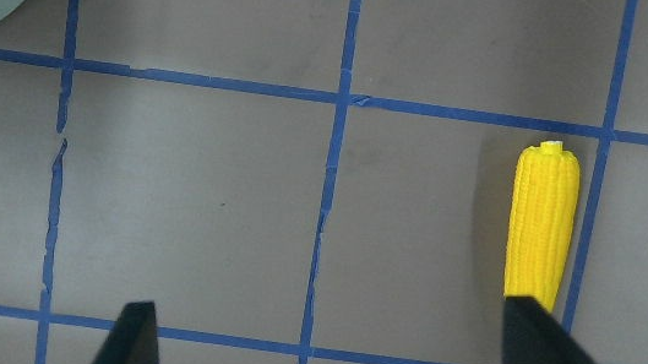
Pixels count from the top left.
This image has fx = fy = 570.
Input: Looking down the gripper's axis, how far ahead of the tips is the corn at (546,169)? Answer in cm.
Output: 30.3
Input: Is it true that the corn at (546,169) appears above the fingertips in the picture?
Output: yes
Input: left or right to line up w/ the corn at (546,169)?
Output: right
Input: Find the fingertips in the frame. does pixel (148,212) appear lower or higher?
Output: higher
